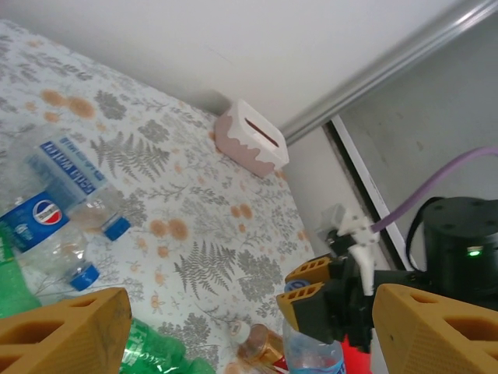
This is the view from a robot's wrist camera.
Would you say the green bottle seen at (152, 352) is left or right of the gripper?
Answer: Left.
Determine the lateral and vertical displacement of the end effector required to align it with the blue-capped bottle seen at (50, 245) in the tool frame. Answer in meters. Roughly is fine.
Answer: 0.21 m to the left, then 0.12 m down.
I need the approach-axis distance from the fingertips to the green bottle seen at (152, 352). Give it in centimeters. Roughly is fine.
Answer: Approx. 15 cm.
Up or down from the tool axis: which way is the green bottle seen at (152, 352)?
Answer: Down.
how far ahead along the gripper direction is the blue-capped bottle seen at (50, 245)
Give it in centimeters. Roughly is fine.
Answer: Approx. 19 cm.
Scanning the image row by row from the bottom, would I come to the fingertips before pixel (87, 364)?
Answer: No.
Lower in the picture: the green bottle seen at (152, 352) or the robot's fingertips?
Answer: The green bottle seen at (152, 352).
